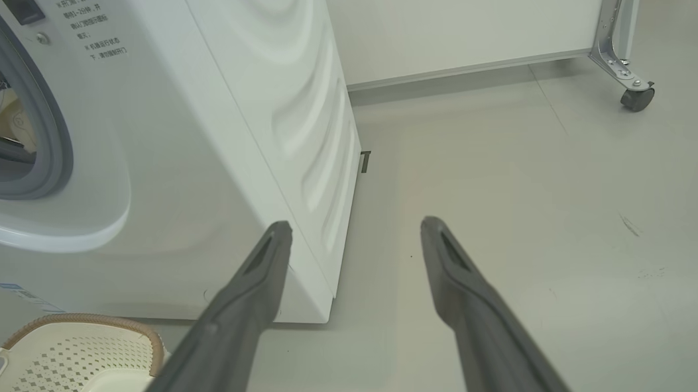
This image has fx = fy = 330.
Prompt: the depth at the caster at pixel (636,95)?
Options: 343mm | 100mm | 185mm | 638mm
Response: 638mm

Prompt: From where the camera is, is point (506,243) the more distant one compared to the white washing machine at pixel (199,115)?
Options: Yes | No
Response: Yes

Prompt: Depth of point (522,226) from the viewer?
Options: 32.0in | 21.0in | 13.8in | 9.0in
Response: 21.0in

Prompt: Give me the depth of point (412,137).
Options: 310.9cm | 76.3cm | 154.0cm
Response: 76.3cm

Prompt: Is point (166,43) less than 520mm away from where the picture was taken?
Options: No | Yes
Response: Yes

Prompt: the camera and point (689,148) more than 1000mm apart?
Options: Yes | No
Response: No

